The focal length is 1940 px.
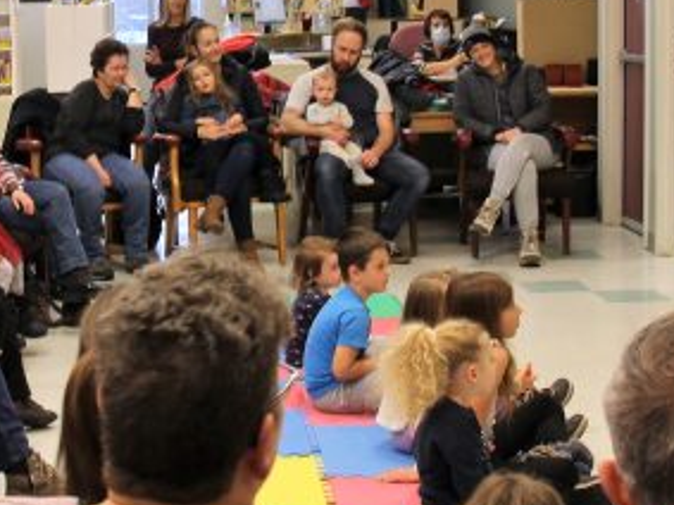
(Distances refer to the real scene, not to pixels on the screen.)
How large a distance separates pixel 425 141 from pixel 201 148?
1768mm

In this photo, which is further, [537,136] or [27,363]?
[537,136]

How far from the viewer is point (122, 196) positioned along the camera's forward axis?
9.70m

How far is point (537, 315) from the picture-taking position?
335 inches

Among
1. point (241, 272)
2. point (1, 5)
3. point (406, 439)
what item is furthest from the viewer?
point (1, 5)

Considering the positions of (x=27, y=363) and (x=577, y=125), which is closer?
(x=27, y=363)

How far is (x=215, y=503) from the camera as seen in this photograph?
194 cm

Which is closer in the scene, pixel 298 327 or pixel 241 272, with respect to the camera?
pixel 241 272

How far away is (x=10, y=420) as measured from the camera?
5090 mm

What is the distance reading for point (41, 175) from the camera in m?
9.47

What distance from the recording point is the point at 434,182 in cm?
1182

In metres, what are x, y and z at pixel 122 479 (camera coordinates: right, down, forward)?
(-0.21, 0.23, 1.93)

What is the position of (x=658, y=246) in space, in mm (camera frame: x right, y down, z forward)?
(1685, -30, 10338)

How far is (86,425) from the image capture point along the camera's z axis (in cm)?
270

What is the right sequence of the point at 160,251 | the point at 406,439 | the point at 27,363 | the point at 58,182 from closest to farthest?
the point at 406,439
the point at 27,363
the point at 58,182
the point at 160,251

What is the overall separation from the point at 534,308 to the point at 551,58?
3.74 metres

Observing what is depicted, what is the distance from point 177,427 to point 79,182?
24.3 feet

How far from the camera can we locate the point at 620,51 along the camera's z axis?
11.2m

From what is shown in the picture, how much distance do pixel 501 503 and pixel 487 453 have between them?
1952mm

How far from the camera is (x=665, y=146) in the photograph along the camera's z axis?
33.3ft

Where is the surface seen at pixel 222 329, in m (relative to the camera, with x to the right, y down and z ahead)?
(-0.11, 0.08, 1.94)

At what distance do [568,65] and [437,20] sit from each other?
1958 mm

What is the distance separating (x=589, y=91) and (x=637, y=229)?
92 centimetres
